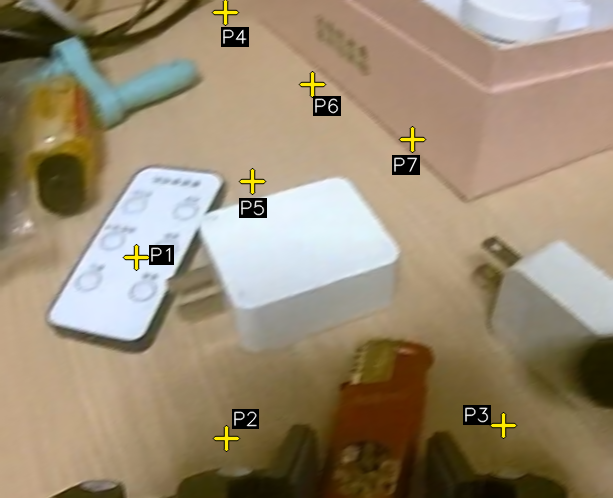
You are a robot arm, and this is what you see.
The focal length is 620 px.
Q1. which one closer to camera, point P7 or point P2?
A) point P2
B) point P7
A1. A) point P2

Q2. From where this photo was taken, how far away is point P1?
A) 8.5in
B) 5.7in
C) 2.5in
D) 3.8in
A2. A) 8.5in

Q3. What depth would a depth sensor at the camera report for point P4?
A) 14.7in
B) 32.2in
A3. A) 14.7in

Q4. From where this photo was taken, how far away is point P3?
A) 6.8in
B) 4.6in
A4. A) 6.8in

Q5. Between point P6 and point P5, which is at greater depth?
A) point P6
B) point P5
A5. A) point P6

